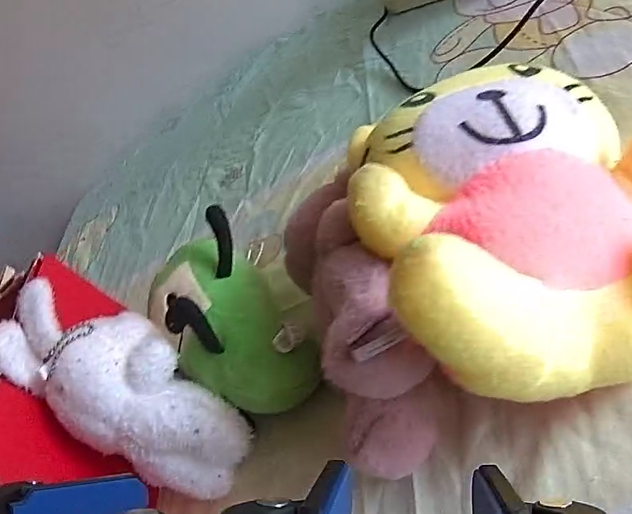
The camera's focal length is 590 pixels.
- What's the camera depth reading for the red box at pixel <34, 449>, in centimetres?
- ~29.8 cm
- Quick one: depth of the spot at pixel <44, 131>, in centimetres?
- ~77.2 cm
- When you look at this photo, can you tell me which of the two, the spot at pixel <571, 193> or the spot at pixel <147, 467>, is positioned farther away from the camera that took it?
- The spot at pixel <147, 467>
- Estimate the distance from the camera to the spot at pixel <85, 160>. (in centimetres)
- ~80.8 cm
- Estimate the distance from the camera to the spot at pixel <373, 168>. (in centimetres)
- ~23.0 cm
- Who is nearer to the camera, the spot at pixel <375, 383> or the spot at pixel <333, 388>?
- The spot at pixel <375, 383>
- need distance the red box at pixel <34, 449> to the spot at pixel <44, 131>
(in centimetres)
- ~59.3 cm
